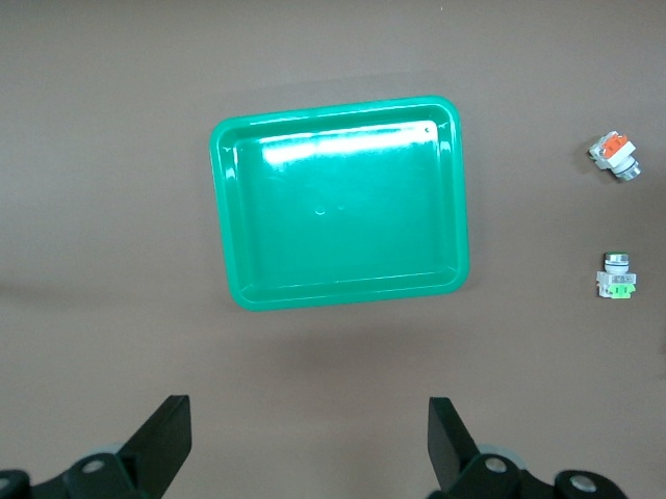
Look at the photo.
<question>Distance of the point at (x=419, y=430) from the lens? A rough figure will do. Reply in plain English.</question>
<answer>The photo places the point at (x=419, y=430) at a depth of 61 cm.</answer>
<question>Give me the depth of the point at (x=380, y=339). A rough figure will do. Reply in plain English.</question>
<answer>Relative to the camera, the point at (x=380, y=339) sits at a depth of 59 cm.</answer>
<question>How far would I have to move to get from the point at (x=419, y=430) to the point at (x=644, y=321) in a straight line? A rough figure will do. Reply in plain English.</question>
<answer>The real-world distance between the point at (x=419, y=430) and the point at (x=644, y=321) is approximately 36 cm.</answer>
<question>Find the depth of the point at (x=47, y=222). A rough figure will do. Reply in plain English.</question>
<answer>From the look of it, the point at (x=47, y=222) is 59 cm from the camera.</answer>
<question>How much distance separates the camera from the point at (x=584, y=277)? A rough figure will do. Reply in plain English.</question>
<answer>The distance between the lens and the point at (x=584, y=277) is 57 cm.</answer>
